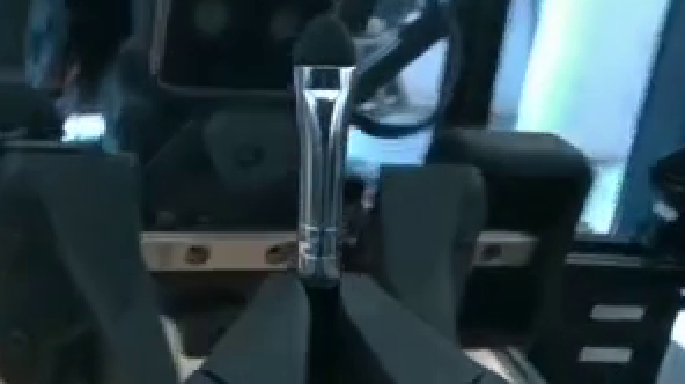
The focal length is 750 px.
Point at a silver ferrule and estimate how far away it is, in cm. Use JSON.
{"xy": [325, 82], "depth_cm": 10.1}
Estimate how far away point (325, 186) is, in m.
0.102
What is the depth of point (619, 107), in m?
3.381
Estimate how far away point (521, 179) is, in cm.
19.2
